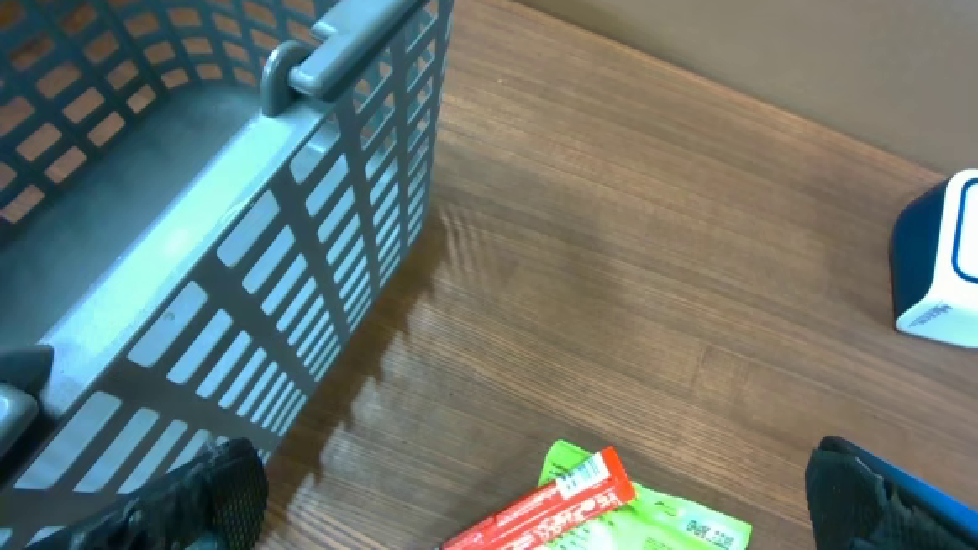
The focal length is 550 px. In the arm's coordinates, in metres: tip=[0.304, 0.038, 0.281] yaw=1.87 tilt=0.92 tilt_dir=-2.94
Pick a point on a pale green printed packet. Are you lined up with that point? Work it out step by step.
Pale green printed packet: at (662, 537)
Going straight down, the gripper lands at: (480, 523)
Error right in the picture ≈ 0.114 m
Error up in the picture ≈ -0.008 m
Picture right, in the arm's axes = (cos(yaw), sin(yaw)) = (cos(1.87), sin(1.87)) = (-0.295, 0.956)
Picture up, in the arm's axes = (-sin(yaw), cos(yaw)) = (-0.956, -0.295)
Move = error right × picture right + error up × picture up = 0.114 × (-0.295, 0.956) + (-0.008) × (-0.956, -0.295) = (-0.026, 0.111) m
Goal = tip + move = (0.304, 0.038) + (-0.026, 0.111) = (0.278, 0.149) m
Distance to move = √((-0.026)² + 0.111²) = 0.114 m
Lined up (within 0.02 m)? 0.114 ≥ 0.02, so no
